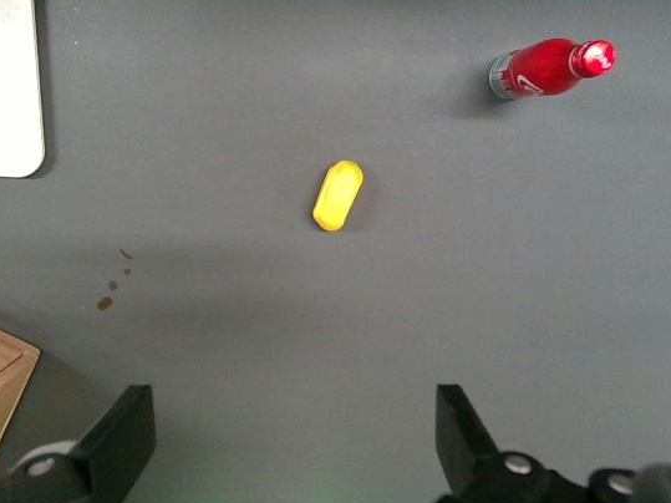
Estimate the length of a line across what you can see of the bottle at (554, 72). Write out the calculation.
True size: about 5.0 cm
Edge pixels: (544, 42), (561, 93)
Size in pixels = sqrt((561 - 544)^2 + (93 - 42)^2) = 54 px
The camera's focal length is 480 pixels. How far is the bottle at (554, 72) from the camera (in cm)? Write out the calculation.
Depth = focal length * true size / size in pixels = 480 * 5.0 / 54 = 44.4 cm
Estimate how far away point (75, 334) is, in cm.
61.7
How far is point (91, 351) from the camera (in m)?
0.622
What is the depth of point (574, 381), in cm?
63.3
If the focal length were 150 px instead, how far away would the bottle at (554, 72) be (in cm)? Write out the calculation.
Depth = focal length * true size / size in pixels = 150 * 5.0 / 54 = 13.9 cm
